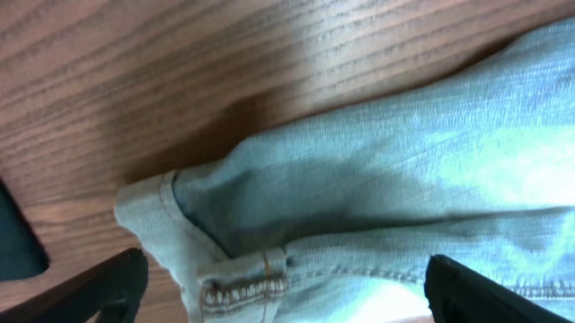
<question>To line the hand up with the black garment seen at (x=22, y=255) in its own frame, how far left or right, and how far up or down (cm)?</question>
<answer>Left by 14.4cm and down by 4.3cm.</answer>
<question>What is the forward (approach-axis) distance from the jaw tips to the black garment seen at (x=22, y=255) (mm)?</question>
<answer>48mm.</answer>
